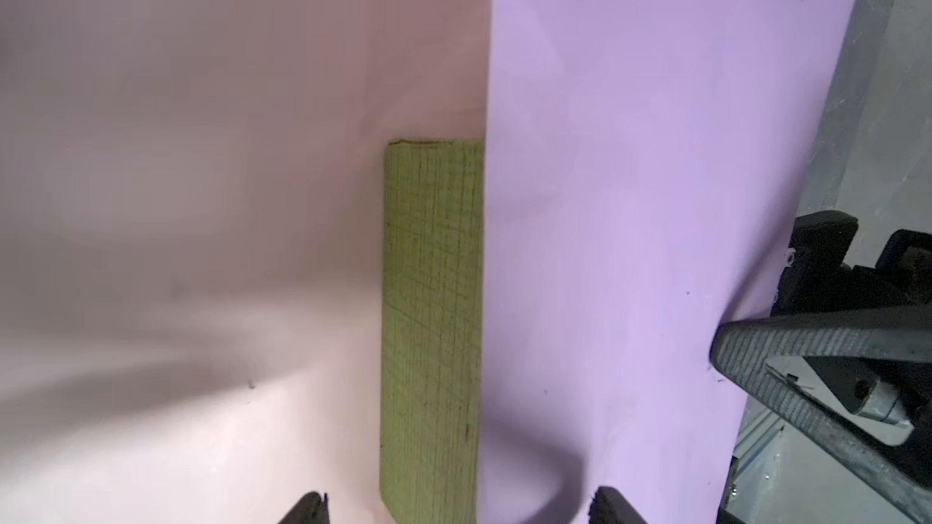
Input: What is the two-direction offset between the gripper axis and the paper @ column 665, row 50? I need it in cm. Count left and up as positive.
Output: (-4, +9)
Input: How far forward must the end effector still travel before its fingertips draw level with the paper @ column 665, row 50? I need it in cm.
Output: 2
